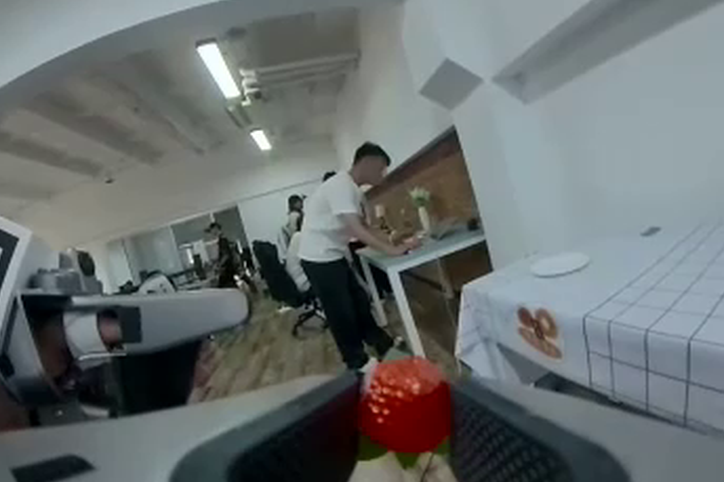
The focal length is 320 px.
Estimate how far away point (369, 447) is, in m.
0.094
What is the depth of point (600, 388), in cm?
48.3
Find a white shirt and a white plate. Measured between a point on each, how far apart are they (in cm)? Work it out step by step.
White shirt: pixel (335, 201), depth: about 188.3 cm
White plate: pixel (560, 264), depth: about 79.4 cm
Difference across the image: about 87.5 cm
Depth difference = 188.3 - 79.4 = 108.9 cm
Straight-line distance = sqrt(difference across the image^2 + depth difference^2) = sqrt(87.5^2 + 108.9^2) = 139.7 cm
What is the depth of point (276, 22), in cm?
268.9
